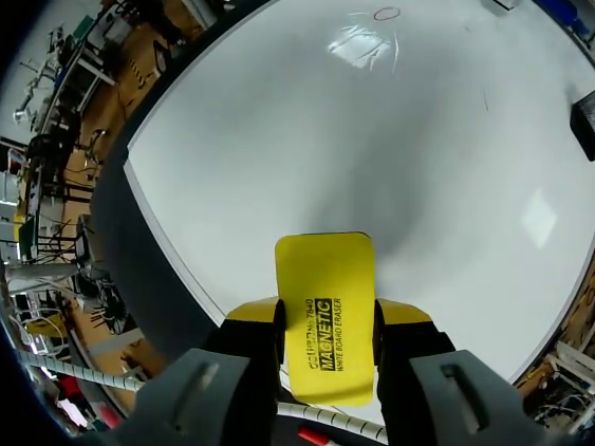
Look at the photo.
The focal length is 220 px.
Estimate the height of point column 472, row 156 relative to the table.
approximately 0.0 inches
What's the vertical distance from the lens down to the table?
approximately 6.9 inches
